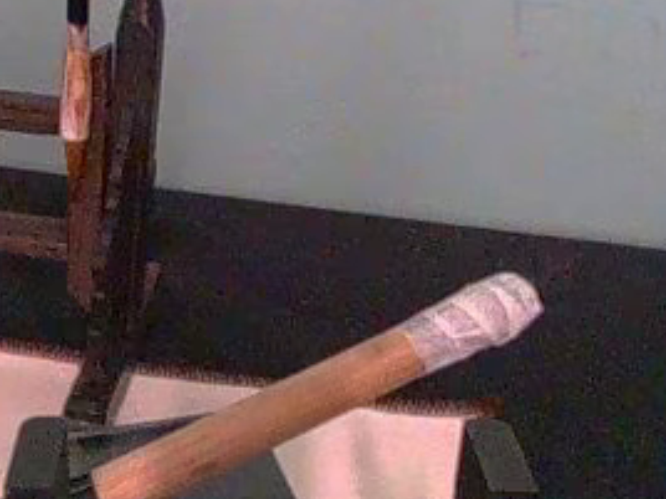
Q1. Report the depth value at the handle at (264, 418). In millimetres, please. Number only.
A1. 232

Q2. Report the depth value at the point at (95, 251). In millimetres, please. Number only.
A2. 310

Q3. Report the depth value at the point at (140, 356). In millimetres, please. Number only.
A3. 375

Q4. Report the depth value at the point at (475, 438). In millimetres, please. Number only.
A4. 165

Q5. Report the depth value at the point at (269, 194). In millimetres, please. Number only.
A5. 510

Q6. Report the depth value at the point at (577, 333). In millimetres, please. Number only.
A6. 433

